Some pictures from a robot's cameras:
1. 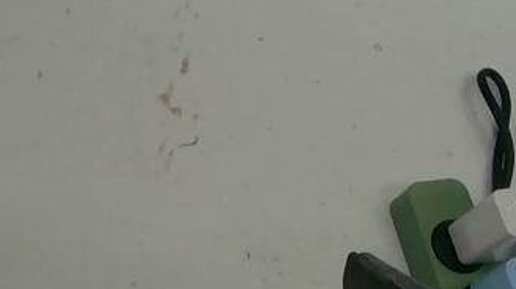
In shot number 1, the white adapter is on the right.
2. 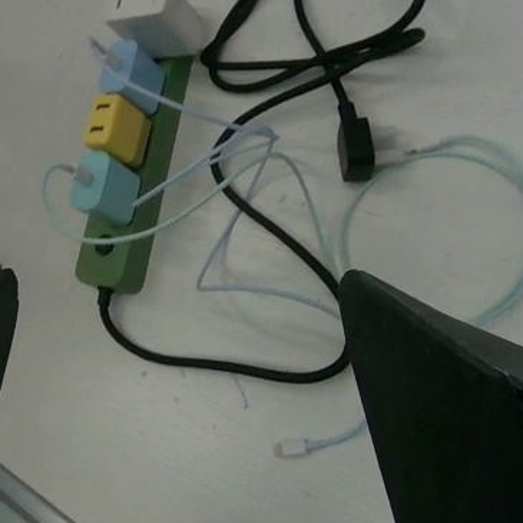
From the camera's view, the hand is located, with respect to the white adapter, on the right.
